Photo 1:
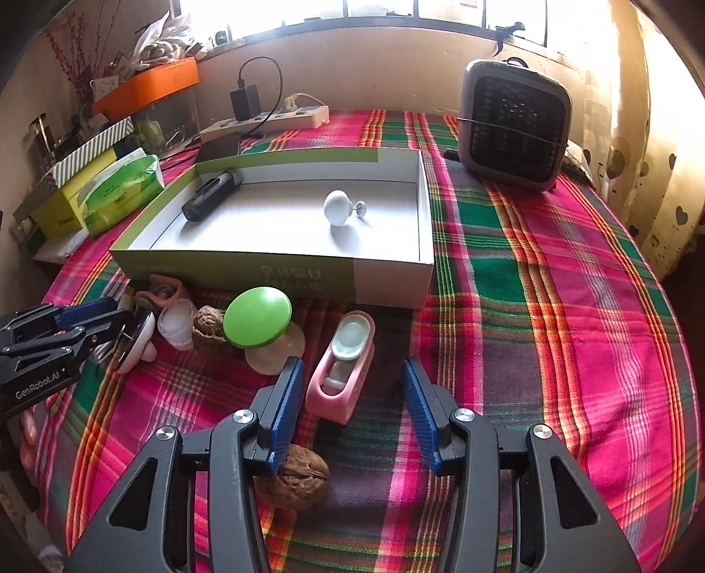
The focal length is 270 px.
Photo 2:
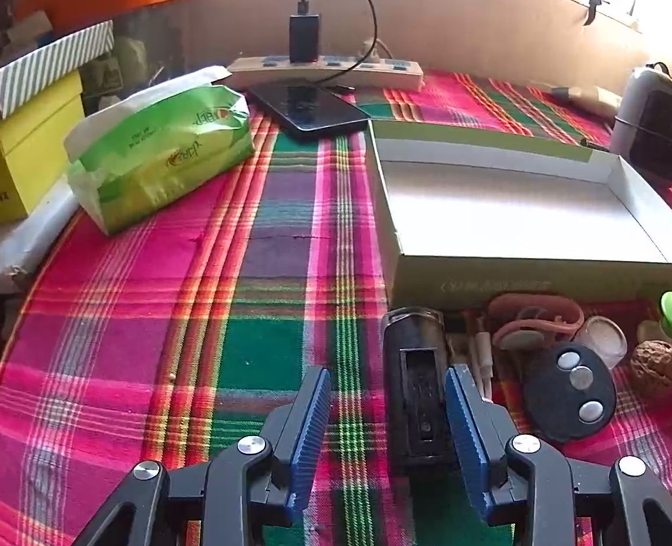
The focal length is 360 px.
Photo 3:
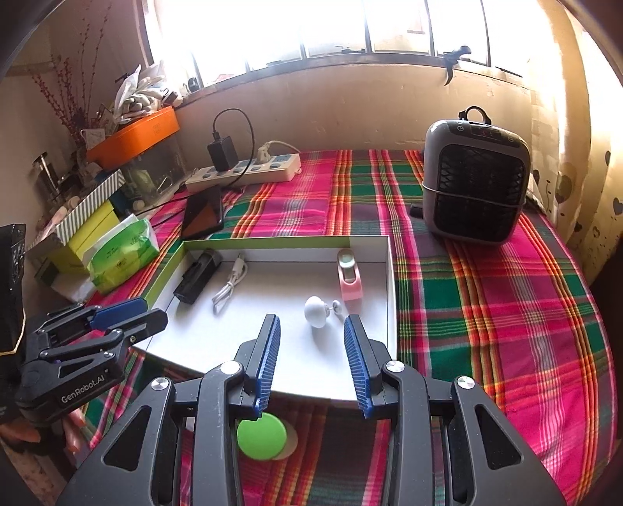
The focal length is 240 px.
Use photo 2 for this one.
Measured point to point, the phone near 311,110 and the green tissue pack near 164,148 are 15.4 cm apart.
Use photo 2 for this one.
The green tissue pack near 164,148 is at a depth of 21.9 cm.
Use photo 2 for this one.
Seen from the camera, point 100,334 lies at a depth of 15.8 cm.
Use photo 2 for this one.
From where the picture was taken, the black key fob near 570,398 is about 11.7 cm away.
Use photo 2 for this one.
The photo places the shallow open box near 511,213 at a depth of 22.6 cm.
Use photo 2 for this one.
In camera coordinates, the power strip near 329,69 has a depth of 39.6 cm.
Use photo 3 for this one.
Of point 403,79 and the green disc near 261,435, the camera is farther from point 403,79.
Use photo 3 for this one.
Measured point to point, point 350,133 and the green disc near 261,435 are 55.3 cm apart.
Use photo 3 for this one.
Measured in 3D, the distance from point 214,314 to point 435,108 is 55.2 cm.
